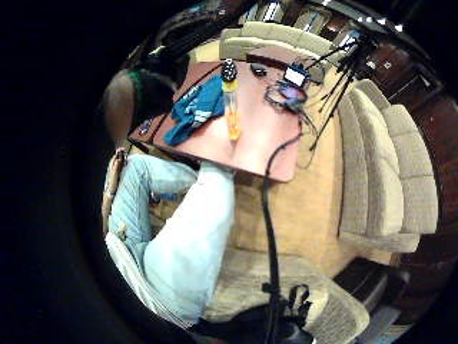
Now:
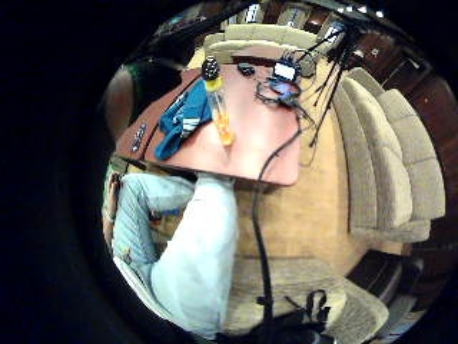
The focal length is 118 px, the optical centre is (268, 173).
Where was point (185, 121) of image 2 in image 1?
[197, 112]
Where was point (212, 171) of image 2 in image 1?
[217, 161]
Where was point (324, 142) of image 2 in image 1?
[323, 148]
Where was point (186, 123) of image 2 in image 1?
[198, 115]
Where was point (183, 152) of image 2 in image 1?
[192, 141]
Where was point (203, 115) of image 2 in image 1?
[215, 109]
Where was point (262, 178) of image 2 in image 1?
[262, 173]
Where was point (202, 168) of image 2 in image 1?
[208, 157]
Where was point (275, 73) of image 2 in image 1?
[285, 78]
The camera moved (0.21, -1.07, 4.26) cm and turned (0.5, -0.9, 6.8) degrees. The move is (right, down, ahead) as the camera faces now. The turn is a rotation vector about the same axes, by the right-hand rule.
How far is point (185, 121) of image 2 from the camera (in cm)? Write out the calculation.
In image 1: (197, 112)
Lens distortion: too large to triangulate
Estimated depth ≈ 28.9 cm
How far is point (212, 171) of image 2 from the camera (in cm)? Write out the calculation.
In image 1: (217, 161)
Lens distortion: too large to triangulate
Estimated depth ≈ 31.5 cm
